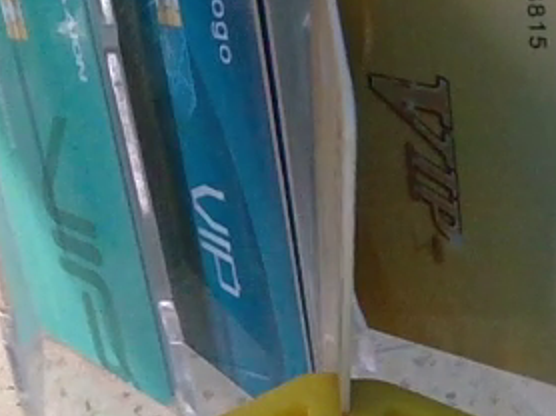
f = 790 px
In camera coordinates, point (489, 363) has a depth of 132 millimeters.
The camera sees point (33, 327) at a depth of 189 millimeters.
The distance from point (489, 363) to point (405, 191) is 32 millimeters.
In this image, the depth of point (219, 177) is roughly 123 millimeters.
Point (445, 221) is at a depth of 127 millimeters.
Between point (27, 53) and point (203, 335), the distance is 57 millimeters.
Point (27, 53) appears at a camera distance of 136 millimeters.
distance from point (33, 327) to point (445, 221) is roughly 107 millimeters
